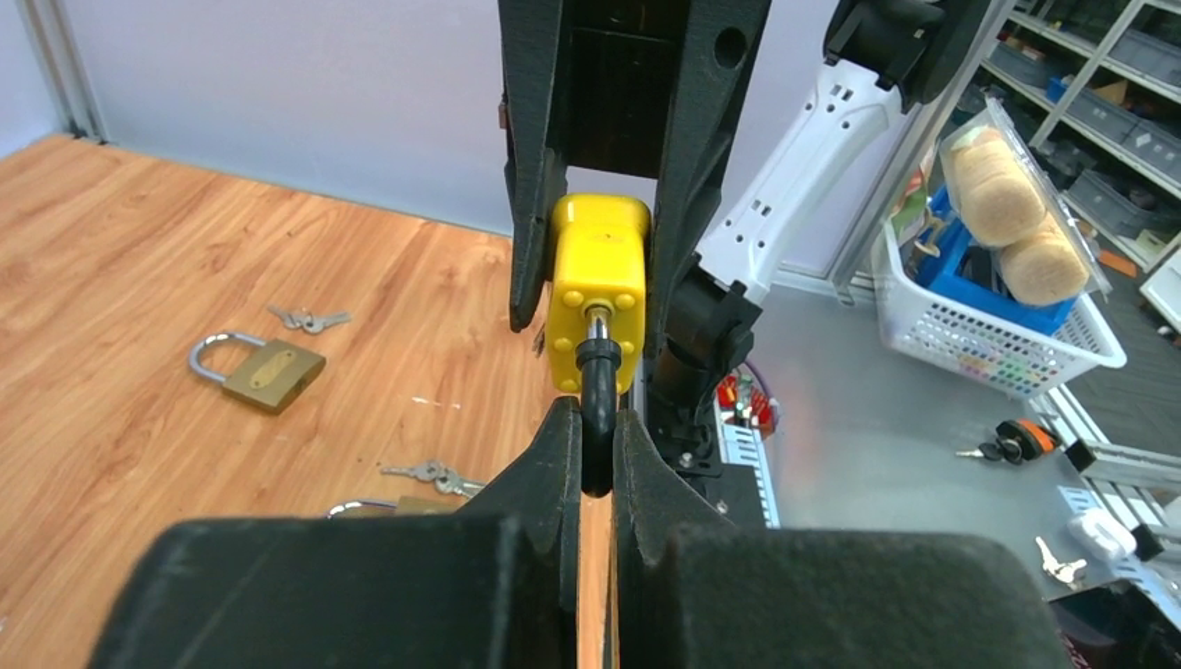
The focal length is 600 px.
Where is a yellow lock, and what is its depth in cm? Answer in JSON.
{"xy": [600, 222], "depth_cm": 15.3}
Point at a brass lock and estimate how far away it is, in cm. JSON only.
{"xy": [280, 368], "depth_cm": 50.2}
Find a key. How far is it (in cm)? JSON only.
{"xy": [428, 470], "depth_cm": 47.7}
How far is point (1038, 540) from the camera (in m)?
0.57
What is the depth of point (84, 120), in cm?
75.1
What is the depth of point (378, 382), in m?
0.53
